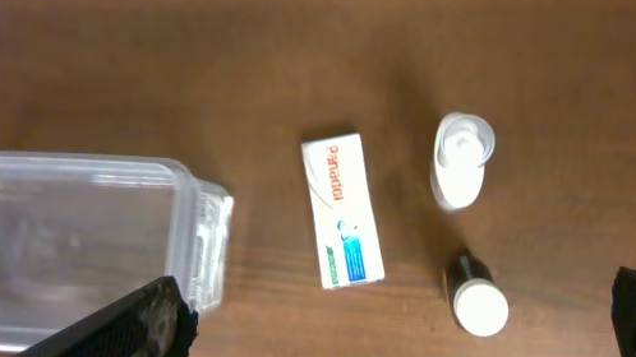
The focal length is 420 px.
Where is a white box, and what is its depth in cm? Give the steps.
Position in the image: (349, 251)
Edge pixels: (330, 139), (354, 284)
Apparent size = sqrt((354 - 330)^2 + (284 - 139)^2) = 147 px
Real size: about 12.0 cm
Distance from the camera = focal length * real size / apparent size = 420 * 12.0 / 147 = 34.3 cm
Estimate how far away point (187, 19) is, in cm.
41.8
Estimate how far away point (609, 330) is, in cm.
33.1
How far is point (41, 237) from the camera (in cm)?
38.7
